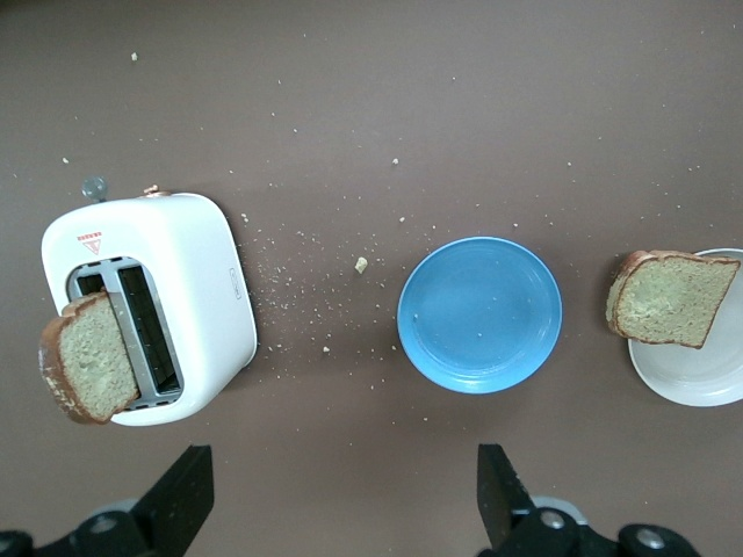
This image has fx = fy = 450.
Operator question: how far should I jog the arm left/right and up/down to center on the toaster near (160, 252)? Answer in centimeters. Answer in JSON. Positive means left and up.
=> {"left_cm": 19, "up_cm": 7}
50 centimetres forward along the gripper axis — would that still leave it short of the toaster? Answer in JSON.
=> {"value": false}
